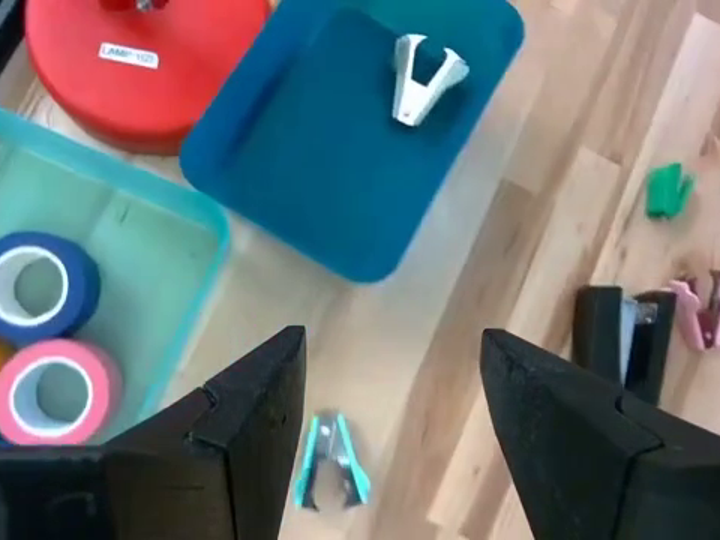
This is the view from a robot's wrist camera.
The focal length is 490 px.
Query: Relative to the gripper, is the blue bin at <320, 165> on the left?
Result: yes
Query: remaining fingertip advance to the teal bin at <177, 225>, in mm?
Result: About 202 mm along the axis.
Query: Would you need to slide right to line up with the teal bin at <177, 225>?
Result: no
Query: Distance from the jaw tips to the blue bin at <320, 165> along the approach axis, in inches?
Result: That'd be 9.1 in.
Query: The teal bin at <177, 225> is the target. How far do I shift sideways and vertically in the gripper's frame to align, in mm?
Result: Shift 122 mm to the left and 20 mm down.
